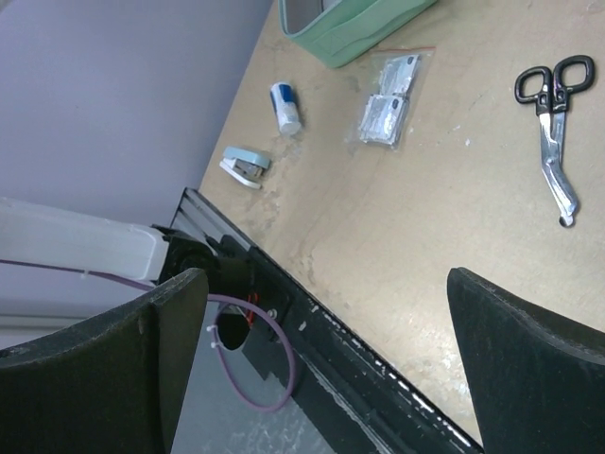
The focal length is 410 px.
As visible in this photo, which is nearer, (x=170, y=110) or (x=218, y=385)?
(x=218, y=385)

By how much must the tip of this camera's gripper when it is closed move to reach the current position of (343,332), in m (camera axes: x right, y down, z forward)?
(0.038, 0.101, 0.309)

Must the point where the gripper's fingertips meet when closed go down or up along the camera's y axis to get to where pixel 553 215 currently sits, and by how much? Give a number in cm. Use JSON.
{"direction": "up", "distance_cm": 2.7}

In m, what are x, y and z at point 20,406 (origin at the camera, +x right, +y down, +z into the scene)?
(-0.042, 0.027, 0.063)

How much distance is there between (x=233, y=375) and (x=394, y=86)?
437 mm

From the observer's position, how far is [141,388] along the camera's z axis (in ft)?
0.330

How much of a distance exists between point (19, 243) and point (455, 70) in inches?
18.03

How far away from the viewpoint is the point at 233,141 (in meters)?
0.722

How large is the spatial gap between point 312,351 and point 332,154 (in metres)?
0.246

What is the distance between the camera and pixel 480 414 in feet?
0.376

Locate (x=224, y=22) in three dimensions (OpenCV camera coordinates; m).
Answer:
(-0.133, -0.352, 0.720)

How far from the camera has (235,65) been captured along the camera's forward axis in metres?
0.760

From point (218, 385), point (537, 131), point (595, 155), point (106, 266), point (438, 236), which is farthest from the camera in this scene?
point (218, 385)

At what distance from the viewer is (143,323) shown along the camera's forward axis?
0.102 m

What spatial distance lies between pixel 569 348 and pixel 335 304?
1.352 ft

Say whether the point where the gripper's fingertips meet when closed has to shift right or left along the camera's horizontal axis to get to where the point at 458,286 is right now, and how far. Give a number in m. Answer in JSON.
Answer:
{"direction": "right", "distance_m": 0.044}

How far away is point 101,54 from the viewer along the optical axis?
0.645 metres

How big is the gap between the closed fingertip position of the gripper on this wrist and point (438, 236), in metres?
0.276

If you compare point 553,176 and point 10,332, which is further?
point 10,332

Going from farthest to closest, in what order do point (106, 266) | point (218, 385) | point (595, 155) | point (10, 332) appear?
point (10, 332) > point (218, 385) > point (106, 266) > point (595, 155)

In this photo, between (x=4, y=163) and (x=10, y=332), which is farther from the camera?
(x=10, y=332)

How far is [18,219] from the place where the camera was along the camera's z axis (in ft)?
1.300

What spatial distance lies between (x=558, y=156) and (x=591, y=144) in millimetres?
25

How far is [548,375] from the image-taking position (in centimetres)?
7.8

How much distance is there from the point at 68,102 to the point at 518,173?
638 millimetres

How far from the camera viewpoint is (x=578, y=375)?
68mm

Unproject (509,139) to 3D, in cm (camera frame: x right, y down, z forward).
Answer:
(18.8, -7.9, 35.9)
